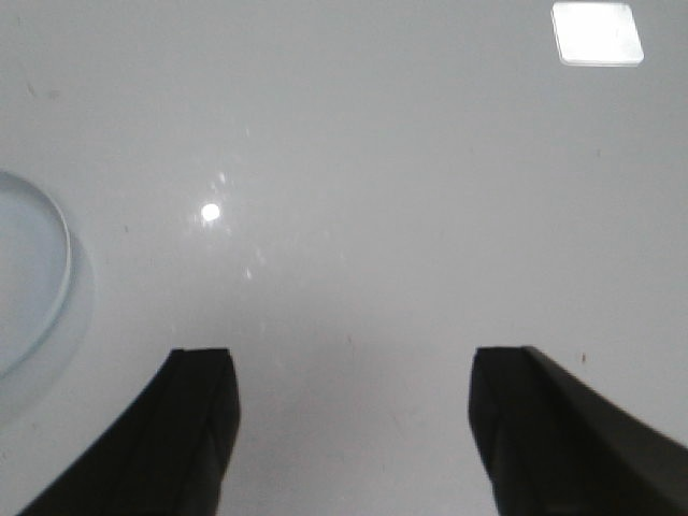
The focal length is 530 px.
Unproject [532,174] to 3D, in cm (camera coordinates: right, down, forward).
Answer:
(14.7, -5.4, 40.7)

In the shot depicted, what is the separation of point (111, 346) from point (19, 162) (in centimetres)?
17.5

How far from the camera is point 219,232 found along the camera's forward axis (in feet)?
1.265

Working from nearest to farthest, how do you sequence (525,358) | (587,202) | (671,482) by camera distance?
1. (671,482)
2. (525,358)
3. (587,202)

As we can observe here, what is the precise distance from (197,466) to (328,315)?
274 millimetres

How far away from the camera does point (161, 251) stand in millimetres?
379

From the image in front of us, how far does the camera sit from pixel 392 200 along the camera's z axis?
397mm

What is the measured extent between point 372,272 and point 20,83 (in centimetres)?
34.0

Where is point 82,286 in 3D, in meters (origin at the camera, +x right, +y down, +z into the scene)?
(-0.178, 0.028, 0.367)

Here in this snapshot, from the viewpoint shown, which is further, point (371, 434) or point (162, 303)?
point (162, 303)

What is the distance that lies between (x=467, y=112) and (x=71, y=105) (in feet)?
1.064

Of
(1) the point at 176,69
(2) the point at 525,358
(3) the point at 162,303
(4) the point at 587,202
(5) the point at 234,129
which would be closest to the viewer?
(2) the point at 525,358

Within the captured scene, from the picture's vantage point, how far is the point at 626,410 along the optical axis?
12.95 inches

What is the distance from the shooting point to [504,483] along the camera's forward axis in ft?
0.299

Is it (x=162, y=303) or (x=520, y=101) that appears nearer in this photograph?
(x=162, y=303)

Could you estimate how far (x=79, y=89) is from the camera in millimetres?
446

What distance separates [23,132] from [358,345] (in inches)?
12.49

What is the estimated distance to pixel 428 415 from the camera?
32.8cm

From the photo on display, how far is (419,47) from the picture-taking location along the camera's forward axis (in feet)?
1.536

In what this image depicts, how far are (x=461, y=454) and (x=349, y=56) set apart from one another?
33.0cm

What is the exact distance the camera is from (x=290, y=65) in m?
0.459

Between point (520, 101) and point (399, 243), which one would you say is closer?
point (399, 243)

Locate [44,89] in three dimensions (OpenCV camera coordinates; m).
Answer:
(-0.247, -0.130, 0.446)
